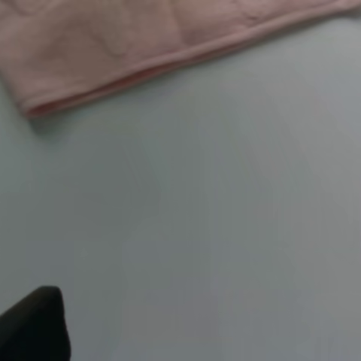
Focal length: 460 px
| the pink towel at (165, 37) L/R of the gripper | left |
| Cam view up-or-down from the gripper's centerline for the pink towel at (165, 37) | up |
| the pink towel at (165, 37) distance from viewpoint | 27 cm |
